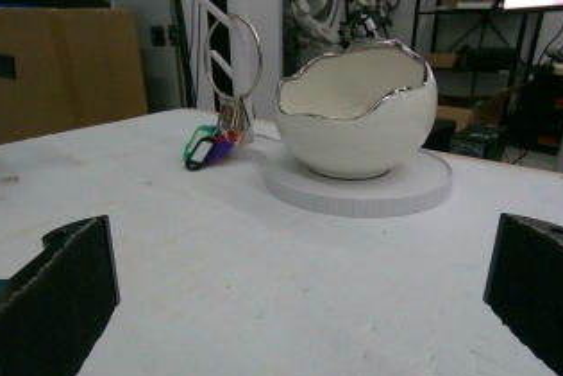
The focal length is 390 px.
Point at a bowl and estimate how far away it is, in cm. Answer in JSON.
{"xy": [358, 101], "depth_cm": 37.2}
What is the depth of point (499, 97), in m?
2.36
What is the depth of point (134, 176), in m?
0.40
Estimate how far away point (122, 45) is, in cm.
185.3
